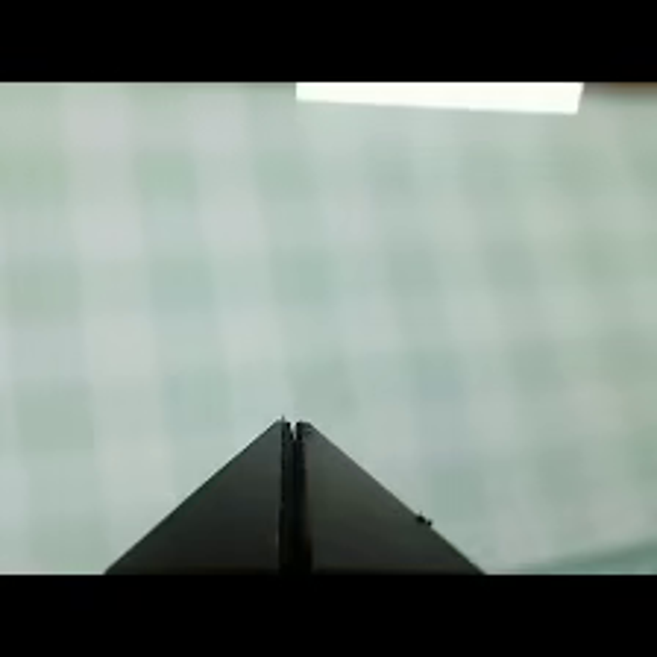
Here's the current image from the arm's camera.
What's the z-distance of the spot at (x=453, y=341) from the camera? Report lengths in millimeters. 456 mm.
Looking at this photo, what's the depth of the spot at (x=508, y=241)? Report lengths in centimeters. 48.4 cm.
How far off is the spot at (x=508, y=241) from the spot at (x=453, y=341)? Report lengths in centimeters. 8.7 cm.
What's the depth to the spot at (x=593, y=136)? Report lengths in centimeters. 53.1 cm.
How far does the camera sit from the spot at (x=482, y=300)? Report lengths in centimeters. 46.9 cm.
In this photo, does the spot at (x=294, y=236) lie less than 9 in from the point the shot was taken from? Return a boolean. False
